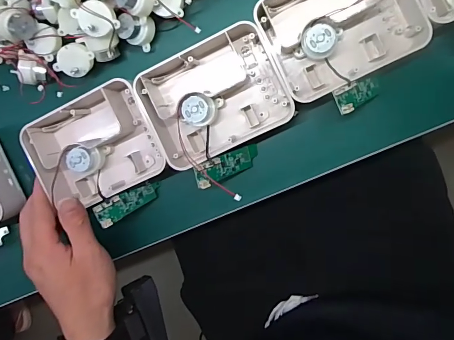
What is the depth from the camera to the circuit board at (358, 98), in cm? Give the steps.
Opposite edges: (335, 103), (378, 85)
Physical size across the line of sight: about 4.1 cm
Size in the image = sqrt((378 - 335)^2 + (103 - 85)^2) = 47 px
Focal length: about 370 px
Distance = focal length * physical size / size in the image = 370 * 4.1 / 47 = 32.3 cm
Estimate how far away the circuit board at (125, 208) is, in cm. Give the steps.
Opposite edges: (96, 219), (158, 185)
Physical size across the line of sight: about 7.1 cm
Size in the image = sqrt((158 - 96)^2 + (219 - 185)^2) = 71 px
Distance = focal length * physical size / size in the image = 370 * 7.1 / 71 = 37.0 cm
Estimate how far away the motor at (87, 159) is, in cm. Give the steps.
Opposite edges: (64, 158), (105, 160)
Physical size across the line of sight: about 4.1 cm
Size in the image = sqrt((105 - 64)^2 + (160 - 158)^2) = 41 px
Distance = focal length * physical size / size in the image = 370 * 4.1 / 41 = 37.0 cm
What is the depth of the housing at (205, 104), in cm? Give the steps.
Opposite edges: (152, 125), (276, 67)
Physical size across the line of sight: about 12.9 cm
Size in the image = sqrt((276 - 152)^2 + (125 - 67)^2) = 137 px
Distance = focal length * physical size / size in the image = 370 * 12.9 / 137 = 34.8 cm
